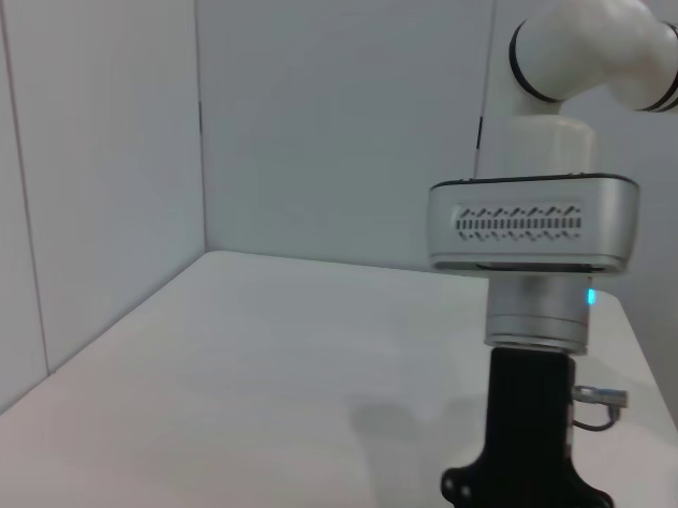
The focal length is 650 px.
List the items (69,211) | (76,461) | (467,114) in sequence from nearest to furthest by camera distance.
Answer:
(76,461)
(69,211)
(467,114)

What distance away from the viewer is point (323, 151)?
904mm

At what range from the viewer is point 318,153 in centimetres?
90.7

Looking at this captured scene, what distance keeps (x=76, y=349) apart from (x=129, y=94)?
0.937 feet

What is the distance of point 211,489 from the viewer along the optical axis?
1.650 feet

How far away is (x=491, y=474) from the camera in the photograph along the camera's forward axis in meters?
0.377

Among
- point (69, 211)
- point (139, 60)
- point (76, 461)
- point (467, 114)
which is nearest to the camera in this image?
point (76, 461)

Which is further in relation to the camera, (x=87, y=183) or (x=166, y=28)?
(x=166, y=28)

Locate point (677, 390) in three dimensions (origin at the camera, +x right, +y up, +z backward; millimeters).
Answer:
(472, -191, -925)

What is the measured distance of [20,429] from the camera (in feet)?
1.845

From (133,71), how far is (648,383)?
2.126 feet

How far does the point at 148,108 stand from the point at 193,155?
0.142 meters

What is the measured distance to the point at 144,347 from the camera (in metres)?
0.705

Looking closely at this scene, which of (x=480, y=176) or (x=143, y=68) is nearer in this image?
(x=143, y=68)

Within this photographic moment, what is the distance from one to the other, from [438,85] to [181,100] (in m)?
0.333

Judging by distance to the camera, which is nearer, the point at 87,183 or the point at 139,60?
the point at 87,183

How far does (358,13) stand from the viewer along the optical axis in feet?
2.720

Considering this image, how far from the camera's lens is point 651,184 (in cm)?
84.0

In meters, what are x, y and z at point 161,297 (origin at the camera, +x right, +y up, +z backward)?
(-0.225, -0.055, -0.828)

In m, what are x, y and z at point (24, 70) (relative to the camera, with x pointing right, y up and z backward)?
(-0.270, 0.158, -0.565)

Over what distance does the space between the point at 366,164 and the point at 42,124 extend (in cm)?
43.1

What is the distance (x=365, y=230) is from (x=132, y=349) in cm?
37.8

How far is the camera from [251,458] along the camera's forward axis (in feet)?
1.772
